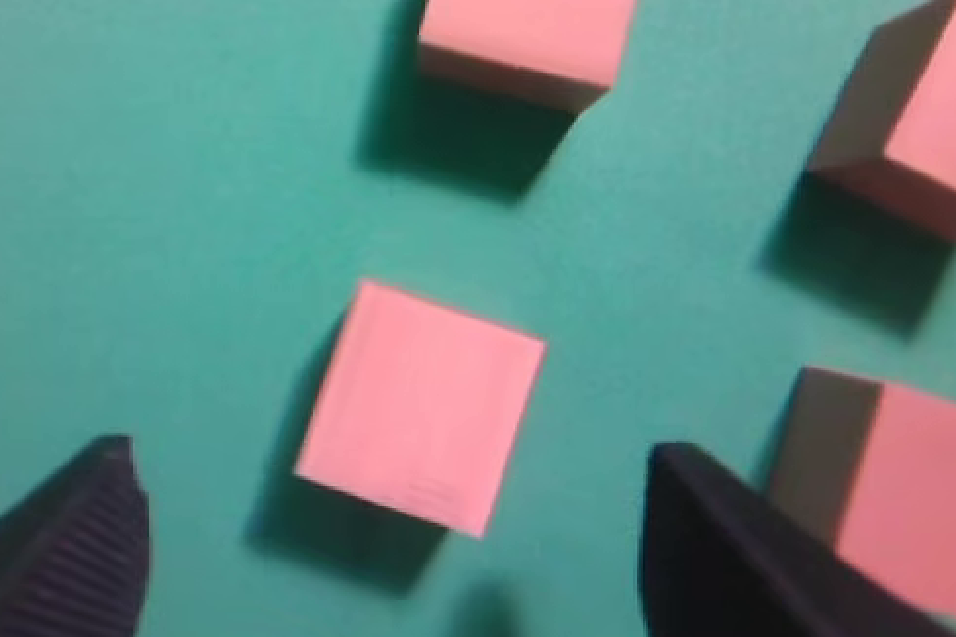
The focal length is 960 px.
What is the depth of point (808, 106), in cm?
17.1
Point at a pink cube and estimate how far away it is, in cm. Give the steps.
Pixel: (426, 391)
Edges: (387, 507), (454, 310)
Apparent size = sqrt((454 - 387)**2 + (507 - 310)**2) = 208 px
True size ~ 3.2 cm
Depth = focal length * true size / apparent size = 960 * 3.2 / 208 = 14.8 cm
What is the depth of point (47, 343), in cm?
17.3
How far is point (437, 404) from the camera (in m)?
0.151
